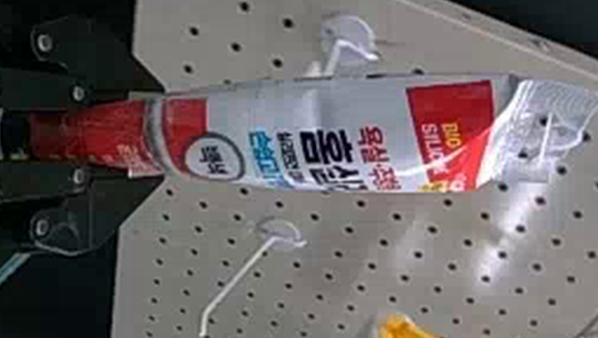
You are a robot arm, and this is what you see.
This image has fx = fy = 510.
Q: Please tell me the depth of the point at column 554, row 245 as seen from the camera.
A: 35.4 cm
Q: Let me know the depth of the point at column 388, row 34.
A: 30.1 cm
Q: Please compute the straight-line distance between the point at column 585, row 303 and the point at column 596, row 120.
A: 16.7 cm
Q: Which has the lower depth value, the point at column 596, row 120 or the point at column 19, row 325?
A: the point at column 596, row 120
